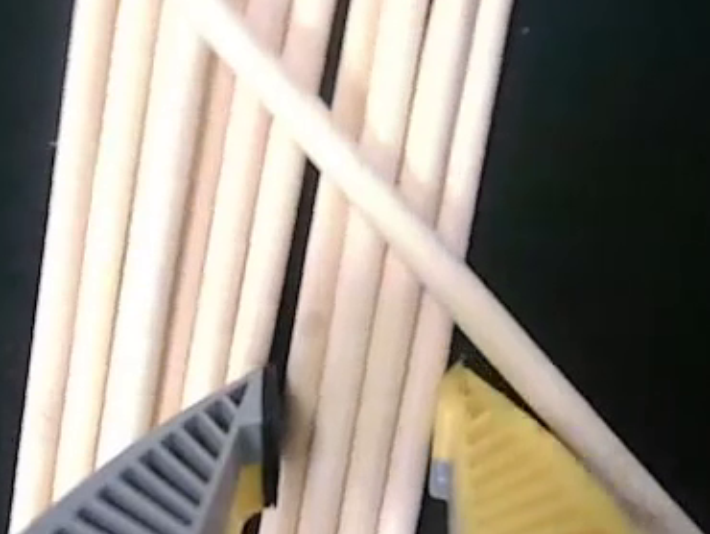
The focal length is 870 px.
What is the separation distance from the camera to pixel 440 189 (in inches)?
5.56

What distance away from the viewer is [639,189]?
0.447 ft

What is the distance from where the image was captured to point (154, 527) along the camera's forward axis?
0.318 feet

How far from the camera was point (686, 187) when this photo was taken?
13.6cm

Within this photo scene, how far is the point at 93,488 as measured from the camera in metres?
0.101

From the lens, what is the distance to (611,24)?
0.131 m

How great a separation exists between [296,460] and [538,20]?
8.4 centimetres

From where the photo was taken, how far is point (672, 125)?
134 mm

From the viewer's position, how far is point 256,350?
154mm

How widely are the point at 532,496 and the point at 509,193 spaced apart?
0.052 m

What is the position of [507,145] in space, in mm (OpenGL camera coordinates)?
(24, 19, -137)

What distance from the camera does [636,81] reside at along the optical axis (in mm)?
132

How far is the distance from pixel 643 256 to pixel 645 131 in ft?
0.064

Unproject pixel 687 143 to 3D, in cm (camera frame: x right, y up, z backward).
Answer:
(5.0, 1.9, -13.4)

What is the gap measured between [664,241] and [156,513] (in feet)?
0.286

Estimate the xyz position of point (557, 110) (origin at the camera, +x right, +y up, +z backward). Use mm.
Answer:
(31, 24, -134)
